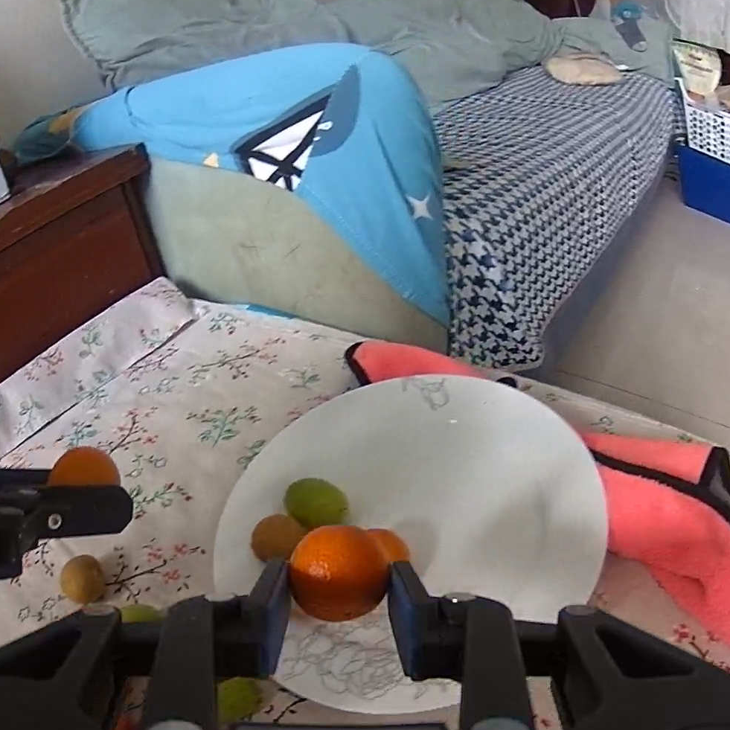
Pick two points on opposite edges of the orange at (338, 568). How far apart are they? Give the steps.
Physical size ≈ 2.4 cm
Endpoints: (338, 525), (338, 620)
Apparent size = 620 - 525 = 95 px
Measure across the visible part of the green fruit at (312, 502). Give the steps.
Physical size ≈ 3.2 cm
Endpoints: (285, 508), (345, 497)
Apparent size = √((345 - 285)² + (508 - 497)²) = 61 px
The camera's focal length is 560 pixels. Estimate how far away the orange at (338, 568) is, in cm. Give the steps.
Depth = focal length × physical size / apparent size = 560 × 2.4 / 95 = 14.1 cm
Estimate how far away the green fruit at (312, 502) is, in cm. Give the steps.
Depth = focal length × physical size / apparent size = 560 × 3.2 / 61 = 29.4 cm
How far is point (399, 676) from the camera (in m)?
0.222
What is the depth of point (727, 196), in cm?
118.0
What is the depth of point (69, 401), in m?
0.458
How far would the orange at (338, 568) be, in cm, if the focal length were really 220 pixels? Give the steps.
Depth = focal length × physical size / apparent size = 220 × 2.4 / 95 = 5.6 cm
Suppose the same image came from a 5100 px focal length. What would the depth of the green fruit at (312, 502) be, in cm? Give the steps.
Depth = focal length × physical size / apparent size = 5100 × 3.2 / 61 = 267.5 cm
